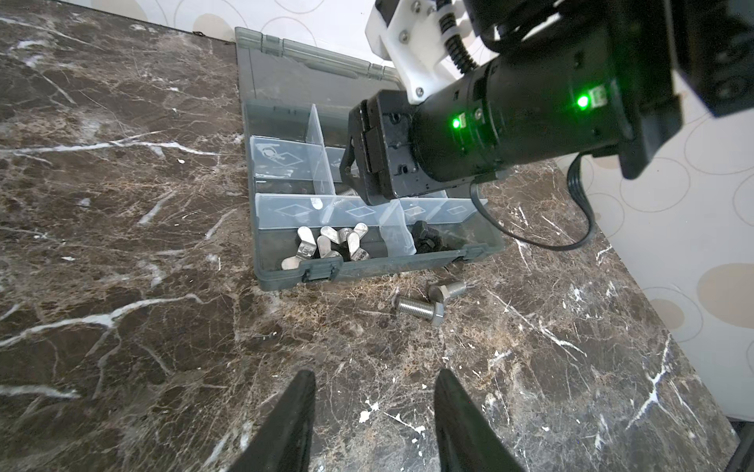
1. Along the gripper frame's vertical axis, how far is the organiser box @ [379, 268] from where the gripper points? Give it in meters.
Down: 0.06 meters.
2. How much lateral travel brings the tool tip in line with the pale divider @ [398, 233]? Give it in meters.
Right: 0.03 meters.
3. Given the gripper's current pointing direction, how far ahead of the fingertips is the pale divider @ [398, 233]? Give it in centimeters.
20 centimeters.
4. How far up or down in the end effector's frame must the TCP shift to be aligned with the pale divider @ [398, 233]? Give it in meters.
Down: 0.04 meters.
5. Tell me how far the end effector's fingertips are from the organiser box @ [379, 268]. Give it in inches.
7 inches.
